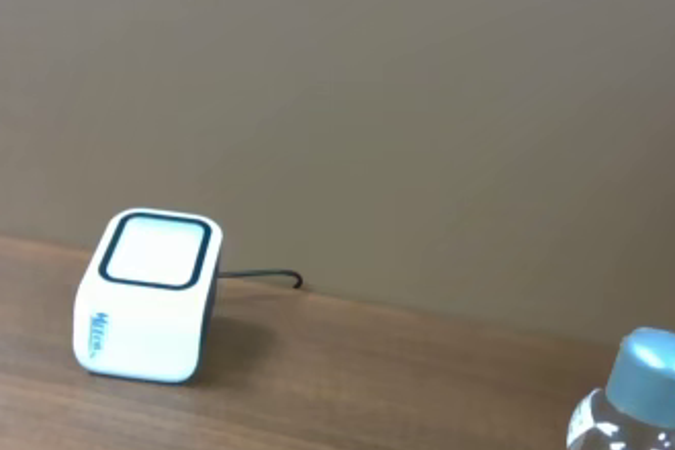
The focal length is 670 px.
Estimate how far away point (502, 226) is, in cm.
58.8
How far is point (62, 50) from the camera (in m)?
0.599
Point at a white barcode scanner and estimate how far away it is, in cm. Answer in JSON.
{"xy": [142, 307], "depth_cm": 45.3}
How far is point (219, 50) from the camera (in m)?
0.573
